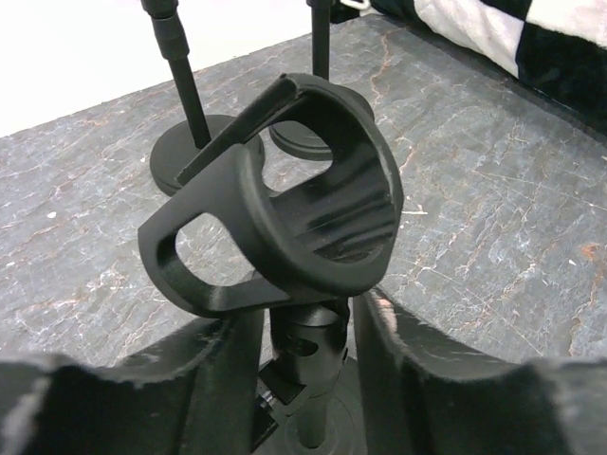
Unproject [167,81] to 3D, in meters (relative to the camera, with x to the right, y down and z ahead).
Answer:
(-0.167, -0.180, 0.505)

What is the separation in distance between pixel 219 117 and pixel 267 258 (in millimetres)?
383

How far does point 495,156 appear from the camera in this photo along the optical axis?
1.317 feet

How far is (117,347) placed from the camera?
30.0cm

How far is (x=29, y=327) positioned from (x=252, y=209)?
0.320 metres

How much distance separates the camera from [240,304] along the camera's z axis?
0.335 feet

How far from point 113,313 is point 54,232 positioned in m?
0.110

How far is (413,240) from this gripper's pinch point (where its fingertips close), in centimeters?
21.7

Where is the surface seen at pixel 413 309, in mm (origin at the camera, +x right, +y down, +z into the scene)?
(82, 62, 306)

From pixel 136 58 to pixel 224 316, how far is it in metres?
0.496

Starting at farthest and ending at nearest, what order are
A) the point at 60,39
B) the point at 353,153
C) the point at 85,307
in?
the point at 60,39
the point at 85,307
the point at 353,153

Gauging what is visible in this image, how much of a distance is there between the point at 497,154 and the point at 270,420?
367mm

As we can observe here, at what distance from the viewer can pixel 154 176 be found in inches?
15.36

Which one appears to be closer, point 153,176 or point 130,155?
point 153,176

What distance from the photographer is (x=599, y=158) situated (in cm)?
39.3

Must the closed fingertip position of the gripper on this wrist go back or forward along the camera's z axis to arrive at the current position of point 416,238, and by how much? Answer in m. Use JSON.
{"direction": "forward", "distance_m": 0.197}

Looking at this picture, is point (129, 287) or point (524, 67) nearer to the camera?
point (129, 287)

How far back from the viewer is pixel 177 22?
301 mm

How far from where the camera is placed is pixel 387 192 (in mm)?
97

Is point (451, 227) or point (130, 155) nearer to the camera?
point (451, 227)

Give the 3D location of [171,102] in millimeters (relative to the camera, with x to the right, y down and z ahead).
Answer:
(-153, -144, 478)

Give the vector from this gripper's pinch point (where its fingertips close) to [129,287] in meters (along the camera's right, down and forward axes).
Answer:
(-0.141, 0.029, 0.181)

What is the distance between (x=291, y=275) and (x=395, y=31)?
566 millimetres

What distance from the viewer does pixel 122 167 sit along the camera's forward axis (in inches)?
16.36

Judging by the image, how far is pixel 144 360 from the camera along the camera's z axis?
0.240ft

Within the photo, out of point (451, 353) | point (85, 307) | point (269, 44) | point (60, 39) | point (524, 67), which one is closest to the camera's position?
point (451, 353)

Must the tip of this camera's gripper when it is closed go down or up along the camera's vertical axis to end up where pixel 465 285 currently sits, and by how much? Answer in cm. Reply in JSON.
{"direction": "down", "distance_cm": 2.7}
